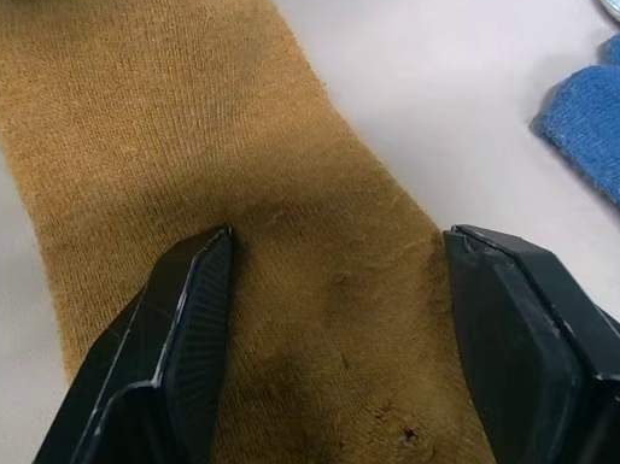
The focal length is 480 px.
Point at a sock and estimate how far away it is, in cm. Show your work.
Position in the image: (161, 110)
Endpoints: (43, 254), (369, 153)
Apparent size = sqrt((369 - 43)^2 + (254 - 153)^2) = 341 px
Real size: about 7.2 cm
Distance = focal length * real size / apparent size = 480 * 7.2 / 341 = 10.1 cm
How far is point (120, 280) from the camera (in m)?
0.091
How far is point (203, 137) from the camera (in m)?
0.103
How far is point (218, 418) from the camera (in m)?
0.083
